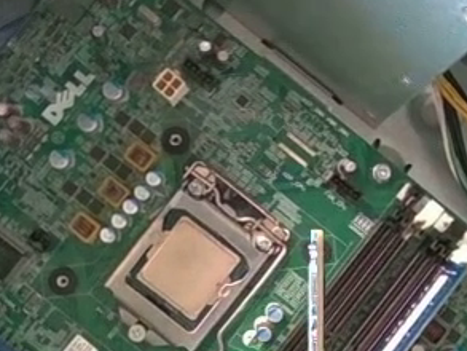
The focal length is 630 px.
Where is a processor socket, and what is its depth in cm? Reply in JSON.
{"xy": [211, 246], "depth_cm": 26.0}
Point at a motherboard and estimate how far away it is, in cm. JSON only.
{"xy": [54, 315], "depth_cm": 26.2}
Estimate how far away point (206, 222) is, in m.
0.262
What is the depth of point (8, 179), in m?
0.261
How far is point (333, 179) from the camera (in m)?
0.261
